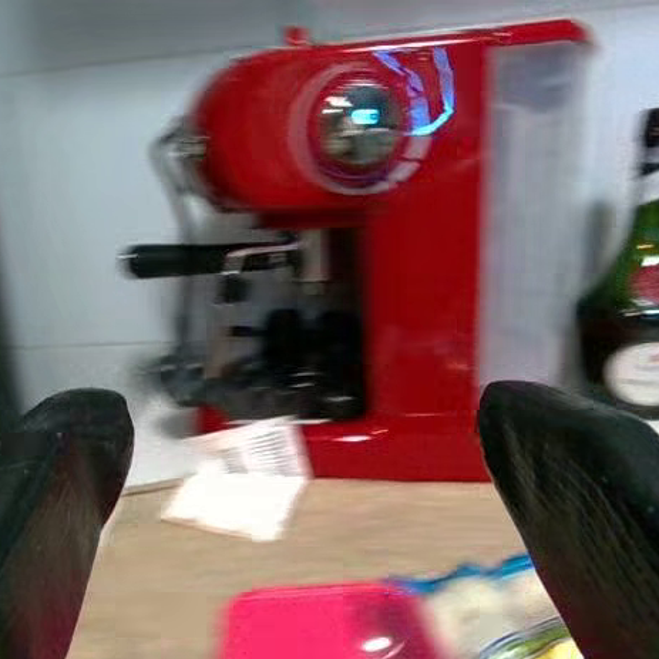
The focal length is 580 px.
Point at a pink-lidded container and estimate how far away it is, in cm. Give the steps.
Location: (339, 632)
Endpoints: (224, 632), (429, 632)
Apparent size = 429 - 224 = 205 px
Physical size ~ 6.2 cm
Depth = focal length * physical size / apparent size = 580 * 6.2 / 205 = 17.5 cm
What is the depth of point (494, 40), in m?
0.312
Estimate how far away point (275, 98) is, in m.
0.330
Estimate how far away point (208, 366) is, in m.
0.413
